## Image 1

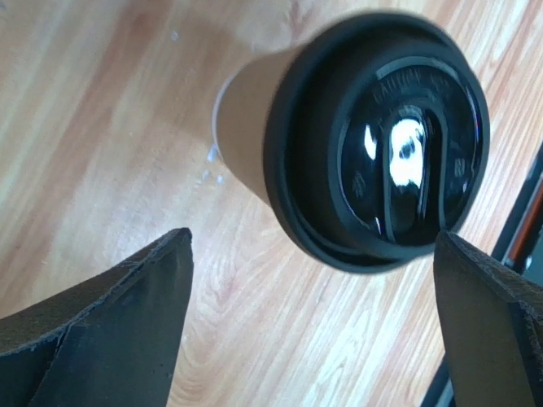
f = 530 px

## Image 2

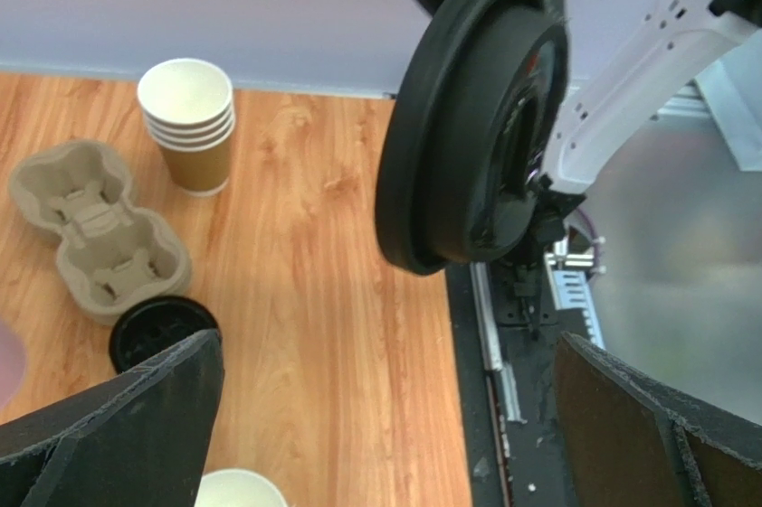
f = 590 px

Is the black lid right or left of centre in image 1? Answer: right
